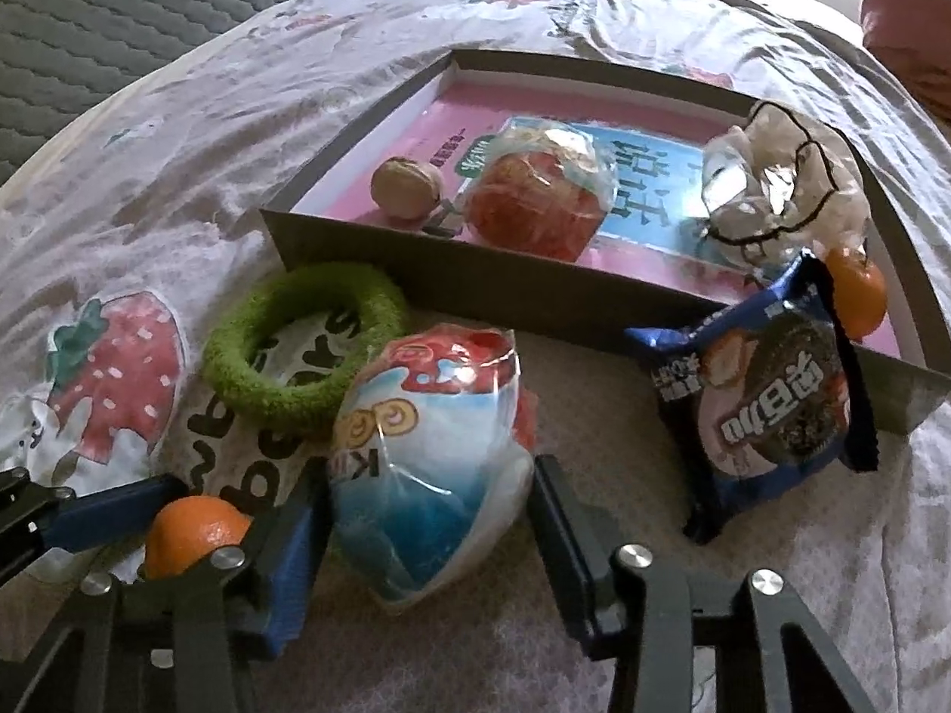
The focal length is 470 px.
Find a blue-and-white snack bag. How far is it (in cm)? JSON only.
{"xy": [431, 462], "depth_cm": 8.7}
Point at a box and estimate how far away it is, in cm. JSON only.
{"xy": [363, 254], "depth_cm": 17.1}
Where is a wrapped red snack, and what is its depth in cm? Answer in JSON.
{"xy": [537, 198], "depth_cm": 14.7}
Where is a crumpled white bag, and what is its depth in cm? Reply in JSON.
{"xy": [779, 183], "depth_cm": 15.8}
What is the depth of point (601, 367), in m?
0.15
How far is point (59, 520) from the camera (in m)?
0.10
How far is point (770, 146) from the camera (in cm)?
16.7
